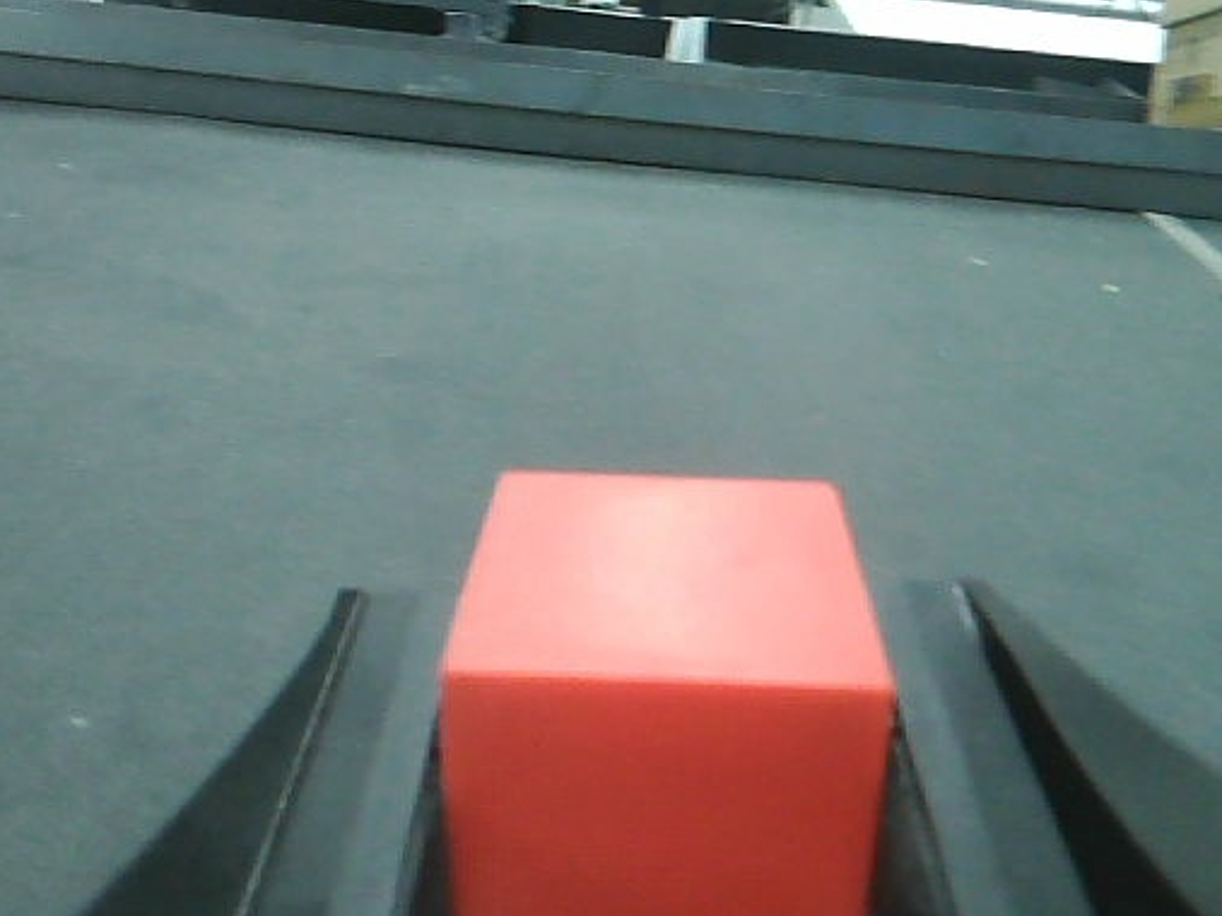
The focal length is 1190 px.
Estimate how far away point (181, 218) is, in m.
0.837
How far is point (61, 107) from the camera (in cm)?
104.1
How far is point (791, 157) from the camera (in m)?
1.072
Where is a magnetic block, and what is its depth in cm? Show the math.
Location: (666, 731)
Edge pixels: (439, 714), (893, 714)
Apparent size = 893 − 439 = 454 px
Physical size ≈ 3.8 cm
Depth = focal length × physical size ÷ apparent size = 1190 × 3.8 ÷ 454 = 10.0 cm
